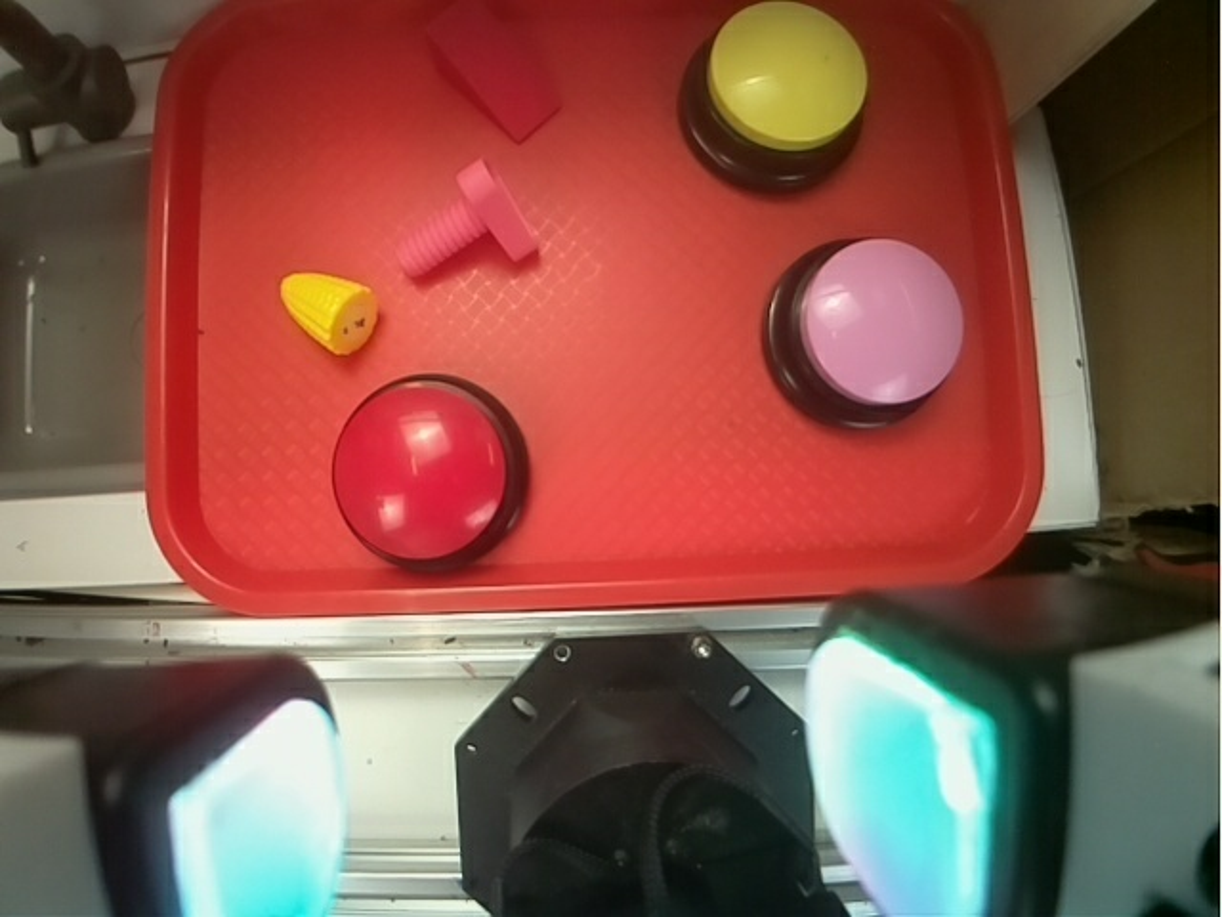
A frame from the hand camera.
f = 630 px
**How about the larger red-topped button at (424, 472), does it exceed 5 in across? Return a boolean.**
False

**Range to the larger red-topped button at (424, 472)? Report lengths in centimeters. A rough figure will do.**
26 cm, roughly.

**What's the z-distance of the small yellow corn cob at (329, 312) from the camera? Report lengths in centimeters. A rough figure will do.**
It's roughly 26 cm from the lens.

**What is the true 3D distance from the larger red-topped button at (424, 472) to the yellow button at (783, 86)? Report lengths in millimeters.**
Roughly 228 mm.

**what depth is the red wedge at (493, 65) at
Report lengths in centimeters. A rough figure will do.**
Roughly 28 cm from the viewpoint.

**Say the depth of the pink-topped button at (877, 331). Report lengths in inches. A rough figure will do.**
Its depth is about 10 in.

